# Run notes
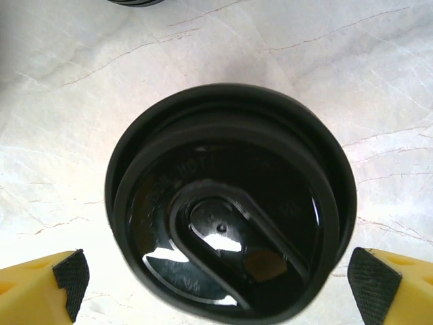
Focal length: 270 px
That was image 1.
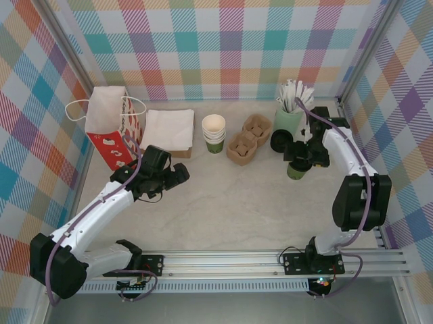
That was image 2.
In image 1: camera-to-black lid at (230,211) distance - 8 centimeters
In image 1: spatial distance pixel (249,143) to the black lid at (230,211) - 2 centimeters
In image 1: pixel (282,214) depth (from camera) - 8 centimeters
